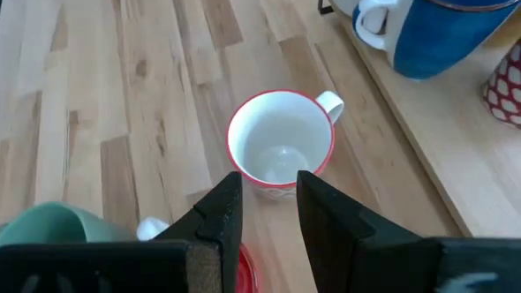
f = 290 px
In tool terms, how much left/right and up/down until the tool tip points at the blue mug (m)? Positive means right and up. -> 0.134, 0.069
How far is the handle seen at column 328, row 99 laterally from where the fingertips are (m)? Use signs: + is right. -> 0.061
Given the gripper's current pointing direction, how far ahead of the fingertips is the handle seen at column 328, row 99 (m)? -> 0.143
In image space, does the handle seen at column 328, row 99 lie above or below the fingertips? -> above
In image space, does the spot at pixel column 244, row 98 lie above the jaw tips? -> yes
